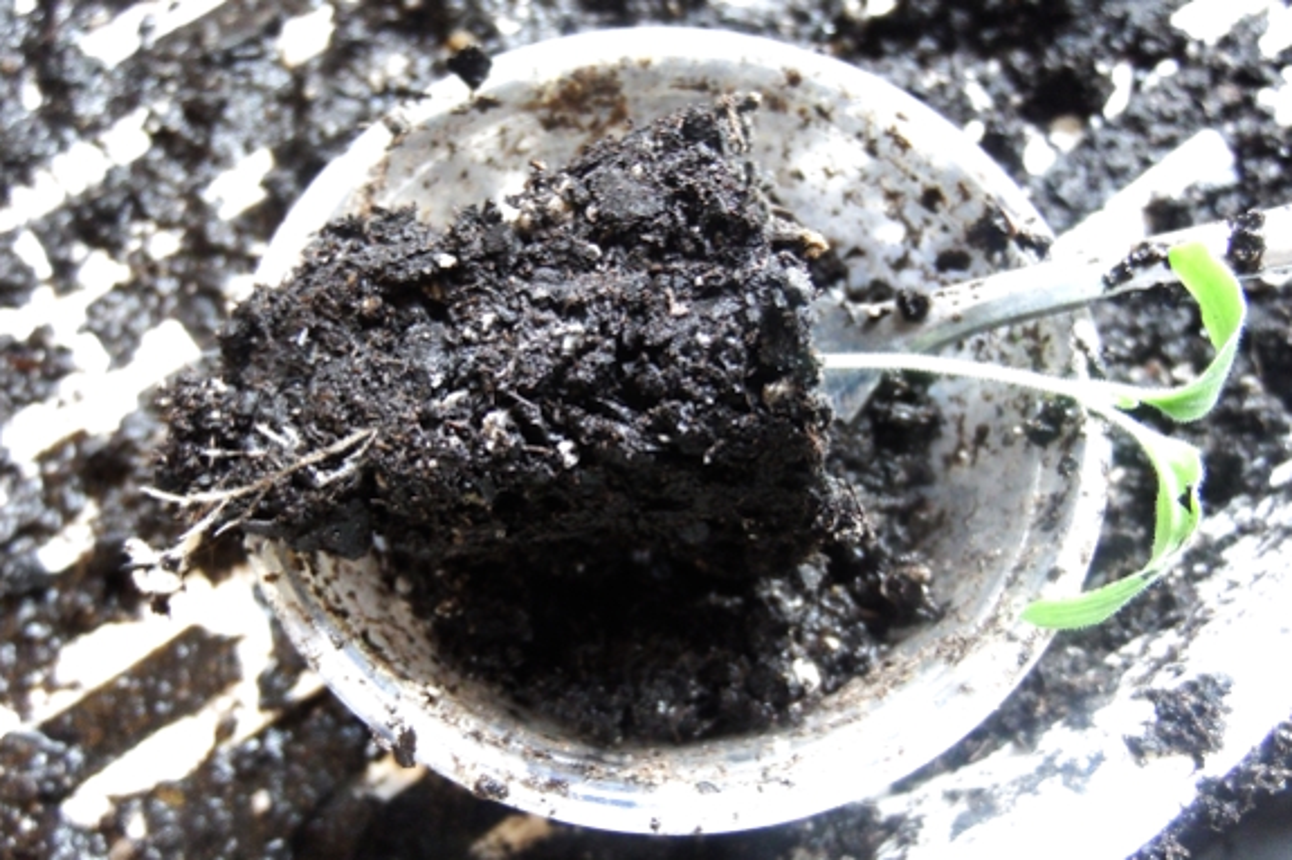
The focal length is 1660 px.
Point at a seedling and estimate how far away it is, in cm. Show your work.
Position in the image: (1113, 409)
Edges: (1023, 616), (1216, 261)
Size in pixels = sqrt((1216 - 1023)^2 + (616 - 261)^2) = 404 px
Real size: about 3.6 cm
Distance = focal length * real size / size in pixels = 1660 * 3.6 / 404 = 14.8 cm
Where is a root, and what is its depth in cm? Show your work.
Position in the image: (219, 504)
Edges: (133, 569), (374, 430)
Size in pixels = sqrt((374 - 133)^2 + (569 - 430)^2) = 278 px
Real size: about 2.7 cm
Distance = focal length * real size / size in pixels = 1660 * 2.7 / 278 = 16.1 cm
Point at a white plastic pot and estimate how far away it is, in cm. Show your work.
Position in the image: (886, 239)
Edges: (711, 831), (738, 37)
Size in pixels = sqrt((738 - 711)^2 + (831 - 37)^2) = 794 px
Real size: about 8.6 cm
Distance = focal length * real size / size in pixels = 1660 * 8.6 / 794 = 18.0 cm
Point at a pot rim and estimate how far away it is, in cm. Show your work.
Position in the image: (722, 762)
Edges: (567, 41), (749, 822)
Size in pixels = sqrt((749 - 567)^2 + (822 - 41)^2) = 802 px
Real size: about 8.3 cm
Distance = focal length * real size / size in pixels = 1660 * 8.3 / 802 = 17.2 cm
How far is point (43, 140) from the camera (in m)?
0.208
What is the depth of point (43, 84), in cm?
21.0
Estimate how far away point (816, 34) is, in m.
0.218
